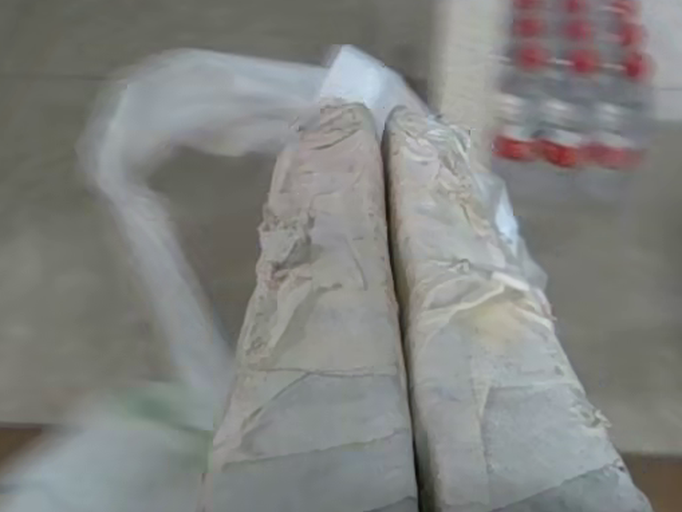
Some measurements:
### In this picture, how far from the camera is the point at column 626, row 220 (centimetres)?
113.9 centimetres

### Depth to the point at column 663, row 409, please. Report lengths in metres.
0.956 metres

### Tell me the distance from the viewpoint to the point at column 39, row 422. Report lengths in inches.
36.9 inches

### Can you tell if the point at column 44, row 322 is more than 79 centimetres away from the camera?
yes

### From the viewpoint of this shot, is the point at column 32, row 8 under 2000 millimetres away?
yes

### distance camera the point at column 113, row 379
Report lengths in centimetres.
97.3 centimetres

